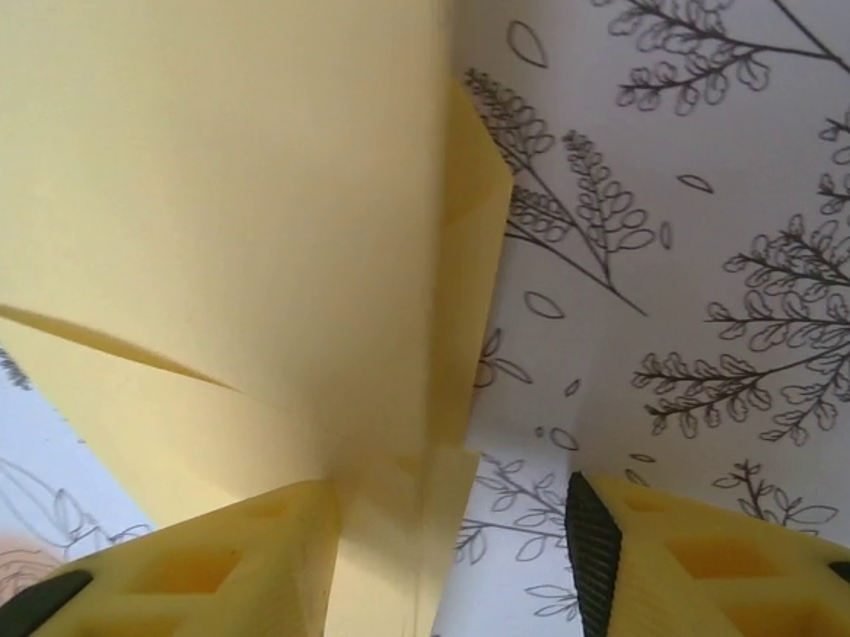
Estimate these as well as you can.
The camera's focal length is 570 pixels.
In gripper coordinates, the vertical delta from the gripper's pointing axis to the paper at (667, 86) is 6.4 cm up.
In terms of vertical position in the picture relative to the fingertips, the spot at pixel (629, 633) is further down.
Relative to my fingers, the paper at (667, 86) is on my right.
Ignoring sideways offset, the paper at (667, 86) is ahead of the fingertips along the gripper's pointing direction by 0.8 cm.
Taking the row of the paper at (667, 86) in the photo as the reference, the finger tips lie below it.
